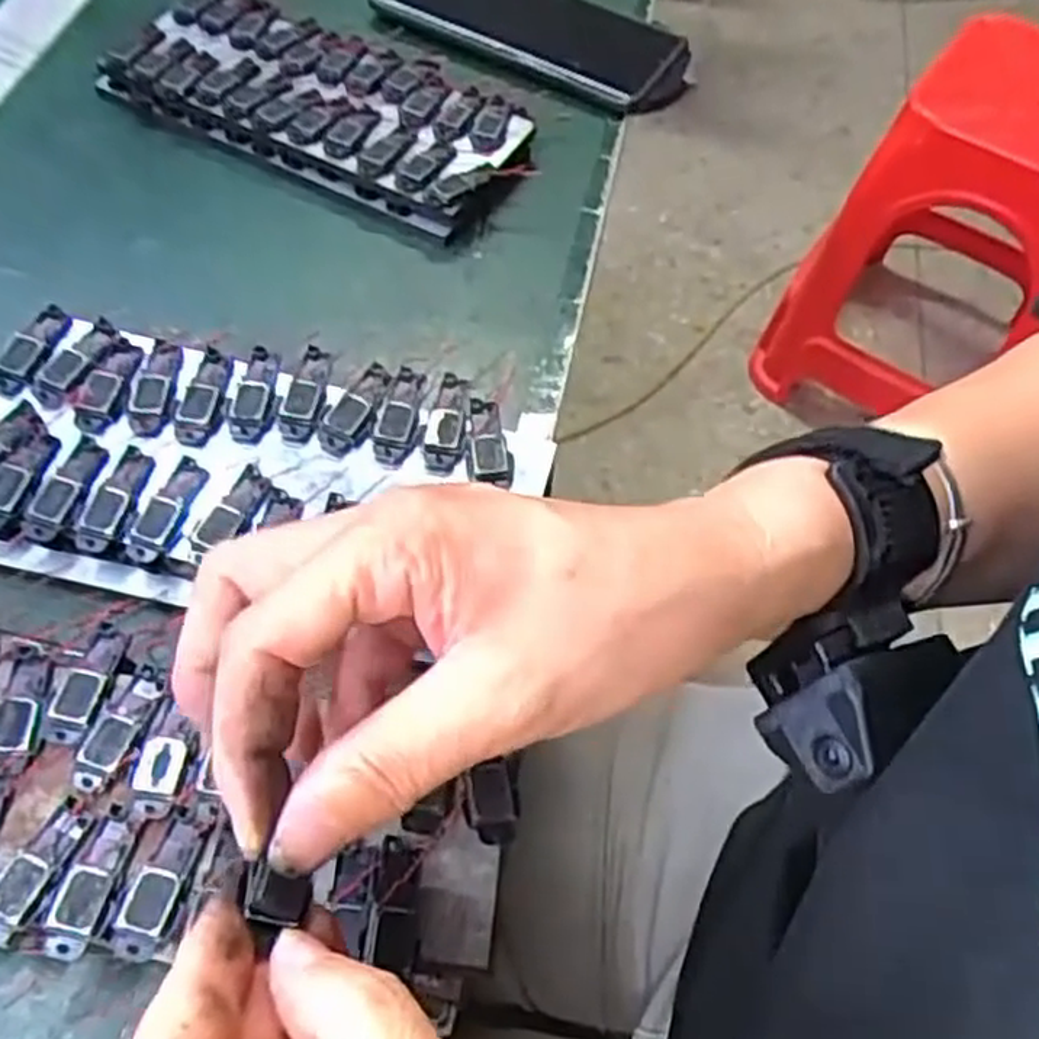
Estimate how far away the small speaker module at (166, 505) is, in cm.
33.6
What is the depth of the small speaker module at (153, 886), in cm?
26.7
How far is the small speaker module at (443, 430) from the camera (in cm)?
35.7
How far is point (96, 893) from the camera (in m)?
0.265
